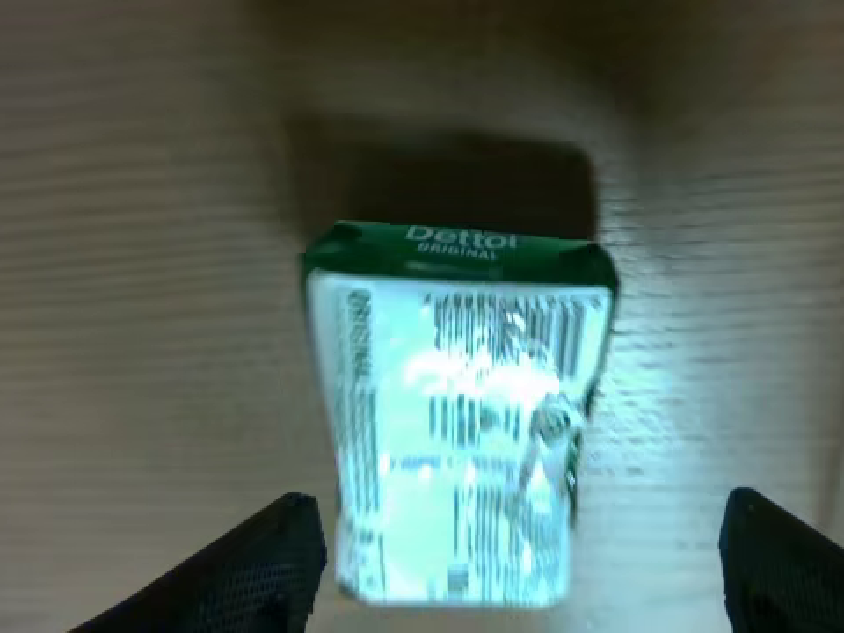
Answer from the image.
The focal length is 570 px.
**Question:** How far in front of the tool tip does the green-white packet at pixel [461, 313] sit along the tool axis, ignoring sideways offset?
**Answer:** 0.6 in

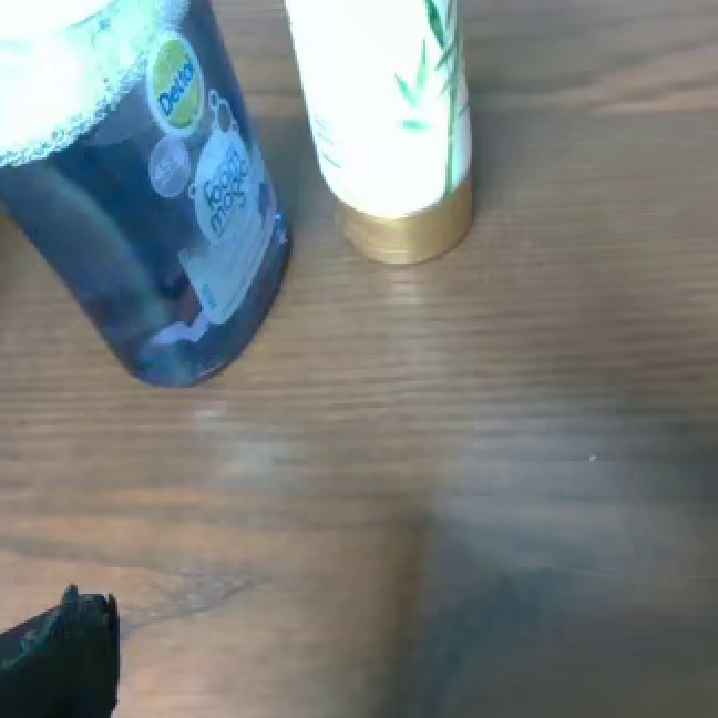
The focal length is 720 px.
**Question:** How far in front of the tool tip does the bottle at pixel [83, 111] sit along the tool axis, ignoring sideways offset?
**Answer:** 3.5 in

